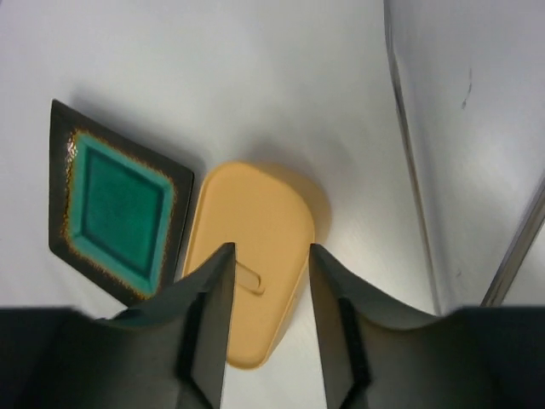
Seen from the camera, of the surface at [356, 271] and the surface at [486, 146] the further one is the surface at [356, 271].
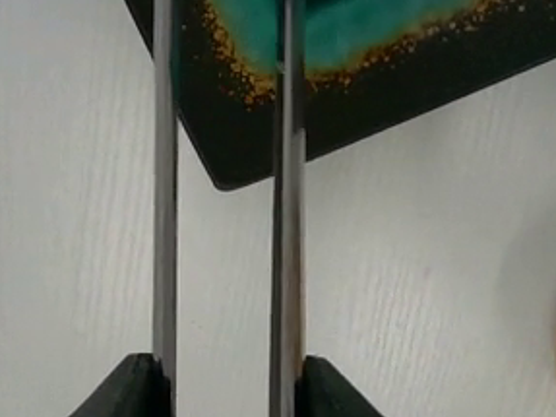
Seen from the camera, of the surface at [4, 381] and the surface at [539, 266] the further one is the surface at [4, 381].
